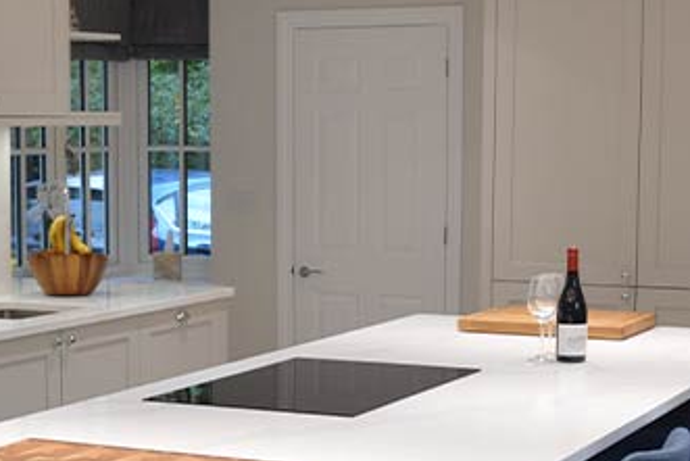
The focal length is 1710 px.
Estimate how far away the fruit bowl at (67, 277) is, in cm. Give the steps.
Opposite edges: (30, 268), (105, 268)
Physical span ≈ 28.9 cm
Span in pixels = 105 − 30 = 75 px
Distance = focal length × physical span ÷ span in pixels = 1710 × 28.9 ÷ 75 = 658.9 cm
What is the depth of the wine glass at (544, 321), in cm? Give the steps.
Opposite edges: (552, 272), (542, 358)
Physical span ≈ 22.5 cm
Span in pixels = √((552 − 542)² + (358 − 272)²) = 87 px
Distance = focal length × physical span ÷ span in pixels = 1710 × 22.5 ÷ 87 = 442.2 cm
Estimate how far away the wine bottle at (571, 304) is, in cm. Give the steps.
Opposite edges: (575, 246), (569, 362)
Physical span ≈ 30.2 cm
Span in pixels = √((575 − 569)² + (362 − 246)²) = 116 px
Distance = focal length × physical span ÷ span in pixels = 1710 × 30.2 ÷ 116 = 445.2 cm
